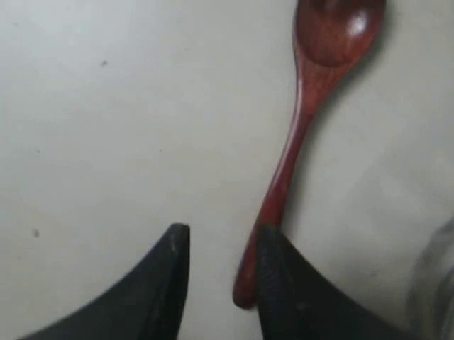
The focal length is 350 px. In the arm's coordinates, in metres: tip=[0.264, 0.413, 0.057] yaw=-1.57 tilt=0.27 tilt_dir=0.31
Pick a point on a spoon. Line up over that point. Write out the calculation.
Spoon: at (335, 31)
Where the gripper would land: (233, 203)
Offset right in the picture ≈ 0.047 m
Offset up in the picture ≈ 0.087 m
Picture right, in the arm's axes = (cos(yaw), sin(yaw)) = (cos(-1.57), sin(-1.57)) = (0.001, -1.000)
Picture up, in the arm's axes = (-sin(yaw), cos(yaw)) = (1.000, 0.001)
Move = offset right * picture right + offset up * picture up = 0.047 * (0.001, -1.000) + 0.087 * (1.000, 0.001) = (0.087, -0.047) m
Target = tip + move = (0.264, 0.413) + (0.087, -0.047) = (0.351, 0.366) m
Distance to move = sqrt(0.087^2 + (-0.047)^2) = 0.099 m
Lined up before the move (within 0.02 m)? 0.099 >= 0.02, so no
